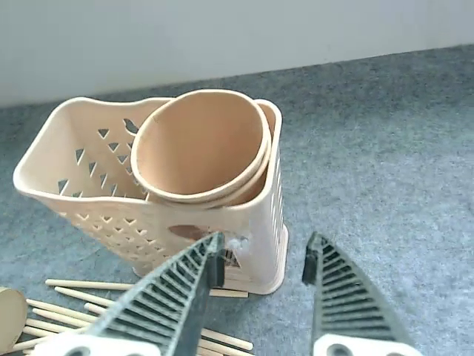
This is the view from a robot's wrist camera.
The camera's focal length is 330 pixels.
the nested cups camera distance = 8.9 inches.
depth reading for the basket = 7.8 inches.
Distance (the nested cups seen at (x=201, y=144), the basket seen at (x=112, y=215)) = 2.8 inches.
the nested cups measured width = 3.1 inches.
